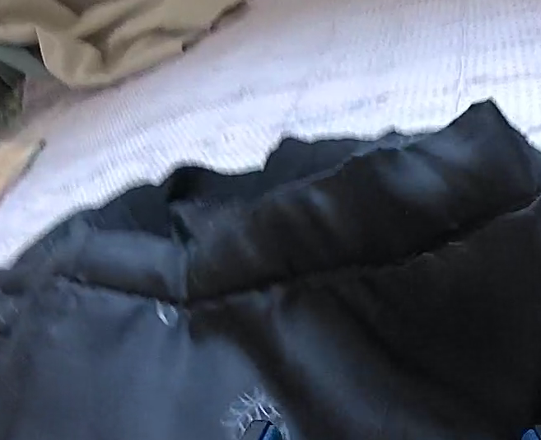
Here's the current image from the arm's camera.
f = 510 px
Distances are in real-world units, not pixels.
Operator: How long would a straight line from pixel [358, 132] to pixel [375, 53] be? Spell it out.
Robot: Thirteen centimetres
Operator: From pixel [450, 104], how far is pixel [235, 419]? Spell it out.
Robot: Twenty-seven centimetres
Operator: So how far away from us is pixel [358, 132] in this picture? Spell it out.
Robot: Thirty-seven centimetres
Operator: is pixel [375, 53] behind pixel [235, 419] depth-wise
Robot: Yes
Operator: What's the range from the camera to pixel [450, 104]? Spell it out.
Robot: Thirty-four centimetres
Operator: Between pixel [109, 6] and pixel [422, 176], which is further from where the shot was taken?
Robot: Pixel [109, 6]
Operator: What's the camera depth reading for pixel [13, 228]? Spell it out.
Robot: Sixty centimetres
